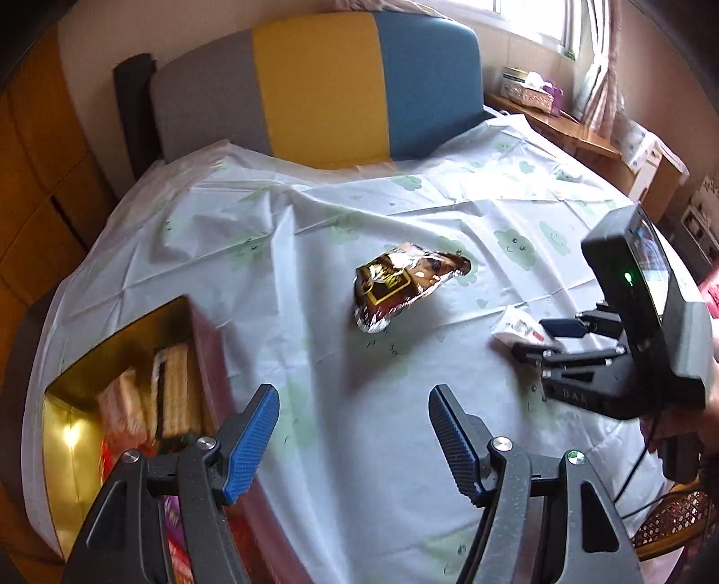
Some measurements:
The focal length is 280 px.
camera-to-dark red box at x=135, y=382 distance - 208 mm
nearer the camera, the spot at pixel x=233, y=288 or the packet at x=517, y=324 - The packet at x=517, y=324
